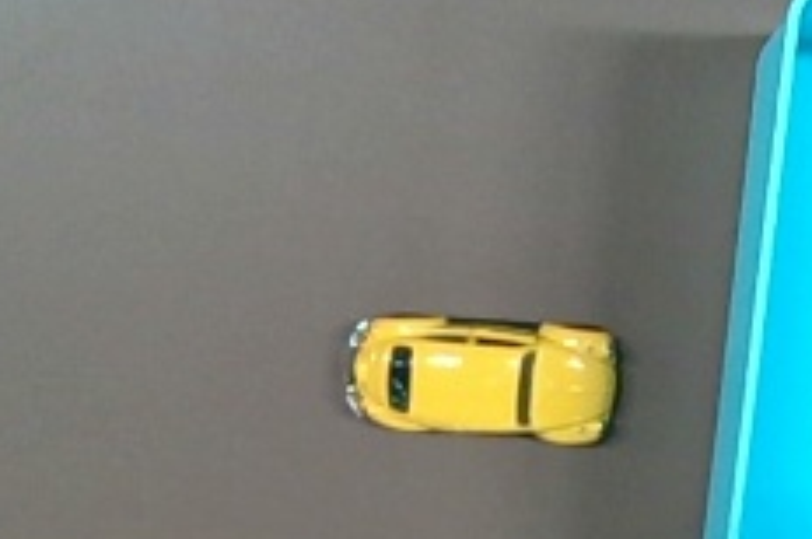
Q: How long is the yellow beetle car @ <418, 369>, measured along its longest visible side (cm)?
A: about 10.7 cm
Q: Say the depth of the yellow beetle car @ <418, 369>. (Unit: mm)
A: about 532 mm
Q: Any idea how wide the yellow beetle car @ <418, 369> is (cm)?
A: about 4.4 cm
